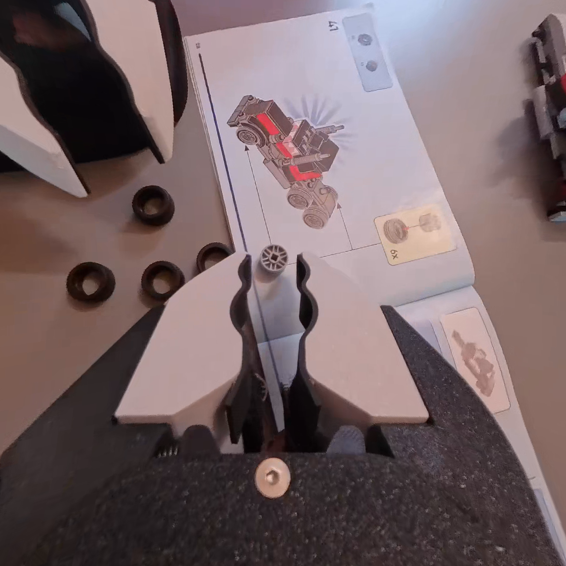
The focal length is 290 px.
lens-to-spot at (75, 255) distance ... 158 millimetres
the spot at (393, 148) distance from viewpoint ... 180 millimetres
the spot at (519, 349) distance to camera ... 167 millimetres
